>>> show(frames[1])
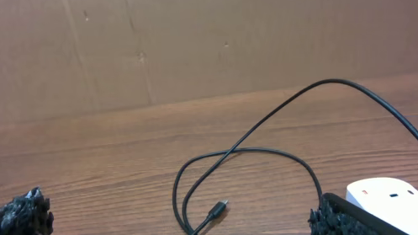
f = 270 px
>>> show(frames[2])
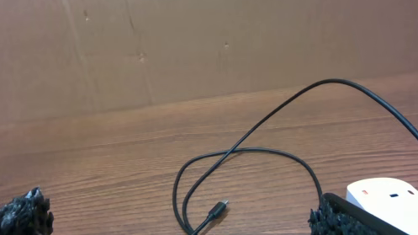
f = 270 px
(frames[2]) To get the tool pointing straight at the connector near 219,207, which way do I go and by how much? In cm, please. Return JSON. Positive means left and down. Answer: {"left_cm": -3.8, "down_cm": 17.0}
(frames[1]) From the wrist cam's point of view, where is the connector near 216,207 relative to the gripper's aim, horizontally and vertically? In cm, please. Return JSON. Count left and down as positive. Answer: {"left_cm": -3.4, "down_cm": 17.1}
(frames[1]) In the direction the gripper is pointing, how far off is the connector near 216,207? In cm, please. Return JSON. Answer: {"answer_cm": 17.0}
